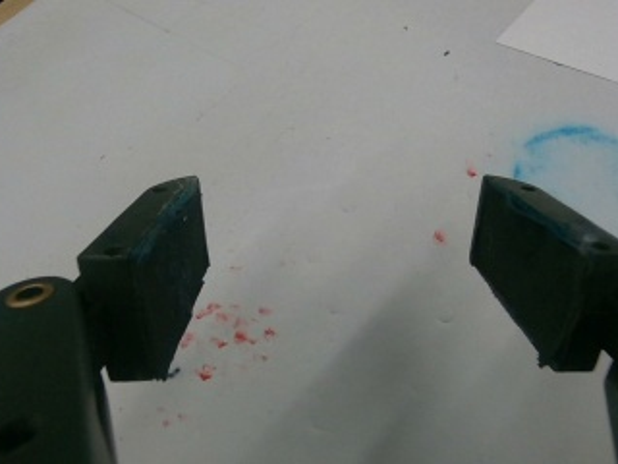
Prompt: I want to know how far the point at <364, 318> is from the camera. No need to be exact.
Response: 140mm

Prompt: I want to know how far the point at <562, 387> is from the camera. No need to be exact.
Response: 115mm

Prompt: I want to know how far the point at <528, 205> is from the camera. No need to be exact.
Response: 86mm

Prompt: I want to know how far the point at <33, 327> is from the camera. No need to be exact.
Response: 67mm

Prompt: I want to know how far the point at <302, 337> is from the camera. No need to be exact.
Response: 142mm

